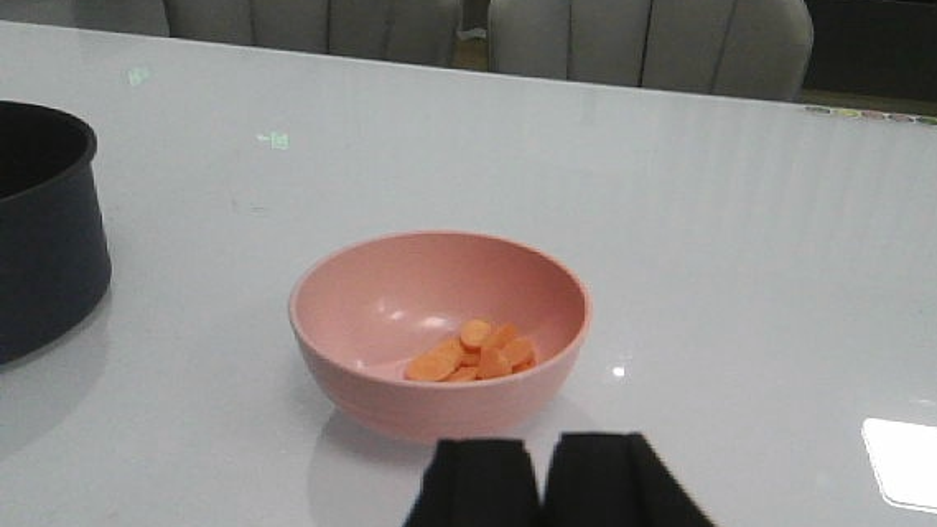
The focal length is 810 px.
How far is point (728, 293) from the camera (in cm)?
50.2
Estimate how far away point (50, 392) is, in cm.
38.0
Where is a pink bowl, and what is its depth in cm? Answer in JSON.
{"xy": [386, 298], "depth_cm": 41.2}
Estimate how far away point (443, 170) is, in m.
0.643
